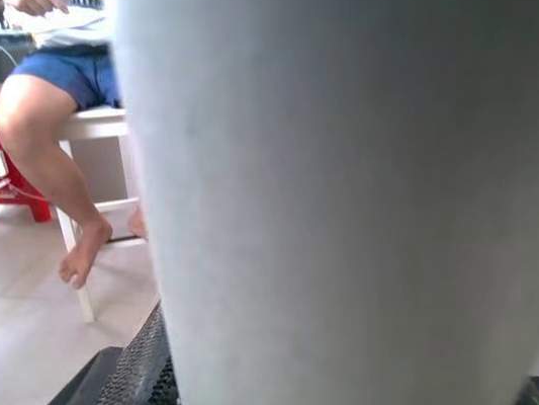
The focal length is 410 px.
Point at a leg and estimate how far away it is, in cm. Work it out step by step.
Pixel: (33, 106)
Edge pixels: (17, 74), (96, 253)
Span in the image = √((96 - 17)² + (253 - 74)²) = 196 px
Real span ≈ 47.0 cm
Distance = focal length × real span / span in the image = 410 × 47.0 / 196 = 98.3 cm
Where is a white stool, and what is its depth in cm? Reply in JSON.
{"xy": [96, 124], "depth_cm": 101.2}
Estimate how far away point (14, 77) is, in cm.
92.6
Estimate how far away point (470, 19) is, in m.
0.039
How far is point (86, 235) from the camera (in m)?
1.088
